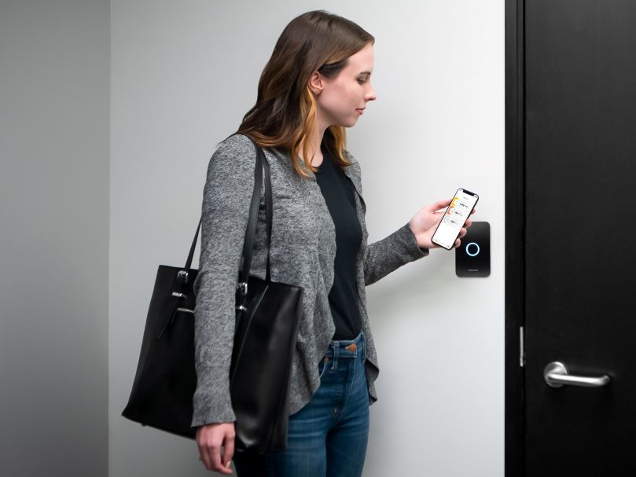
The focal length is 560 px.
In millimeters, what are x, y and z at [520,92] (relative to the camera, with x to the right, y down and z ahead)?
(476, -343, 1312)

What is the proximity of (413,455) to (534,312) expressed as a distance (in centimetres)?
48

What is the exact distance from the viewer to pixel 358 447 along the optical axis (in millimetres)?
1198

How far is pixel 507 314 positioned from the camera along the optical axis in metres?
1.33

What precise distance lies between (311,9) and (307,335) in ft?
3.19

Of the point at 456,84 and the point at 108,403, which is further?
the point at 108,403

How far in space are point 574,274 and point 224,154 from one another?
0.82 meters

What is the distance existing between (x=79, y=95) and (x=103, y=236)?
0.45 metres

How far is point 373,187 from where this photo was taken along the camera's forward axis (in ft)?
4.92

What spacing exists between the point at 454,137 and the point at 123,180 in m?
1.08

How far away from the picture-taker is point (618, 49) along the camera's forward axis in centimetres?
122

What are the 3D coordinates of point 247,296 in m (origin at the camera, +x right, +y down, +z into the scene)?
(-0.13, 0.10, 1.01)

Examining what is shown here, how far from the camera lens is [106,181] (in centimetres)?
186

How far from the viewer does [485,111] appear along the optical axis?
1357 millimetres

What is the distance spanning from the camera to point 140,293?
6.02ft

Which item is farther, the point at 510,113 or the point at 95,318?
the point at 95,318

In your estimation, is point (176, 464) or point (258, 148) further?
point (176, 464)

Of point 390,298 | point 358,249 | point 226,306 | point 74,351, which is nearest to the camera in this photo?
point 226,306

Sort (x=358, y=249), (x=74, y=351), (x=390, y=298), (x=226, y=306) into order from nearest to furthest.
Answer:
(x=226, y=306) → (x=358, y=249) → (x=390, y=298) → (x=74, y=351)

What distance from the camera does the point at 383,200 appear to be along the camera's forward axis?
4.87 feet

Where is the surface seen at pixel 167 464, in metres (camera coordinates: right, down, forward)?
(-0.48, 0.72, 1.78)

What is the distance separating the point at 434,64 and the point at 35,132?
44.2 inches

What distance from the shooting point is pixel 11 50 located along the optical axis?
153 cm
